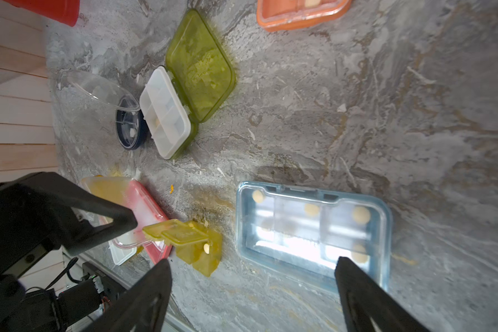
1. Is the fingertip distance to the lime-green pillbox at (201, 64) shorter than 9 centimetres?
nope
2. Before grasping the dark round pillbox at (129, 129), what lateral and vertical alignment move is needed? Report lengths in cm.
18.3 centimetres left, then 0.9 centimetres up
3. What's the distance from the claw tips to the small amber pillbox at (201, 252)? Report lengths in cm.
approx. 13.2 centimetres
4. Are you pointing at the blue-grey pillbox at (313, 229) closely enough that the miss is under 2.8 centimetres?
nope
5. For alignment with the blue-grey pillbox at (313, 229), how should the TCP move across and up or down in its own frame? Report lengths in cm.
4.6 centimetres right, then 2.4 centimetres down
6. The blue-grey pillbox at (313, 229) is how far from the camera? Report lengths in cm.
approx. 15.0 centimetres
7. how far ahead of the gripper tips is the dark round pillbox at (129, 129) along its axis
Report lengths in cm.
approx. 19.6 centimetres
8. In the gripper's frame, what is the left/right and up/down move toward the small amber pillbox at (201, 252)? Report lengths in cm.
6.1 centimetres left, then 8.6 centimetres down
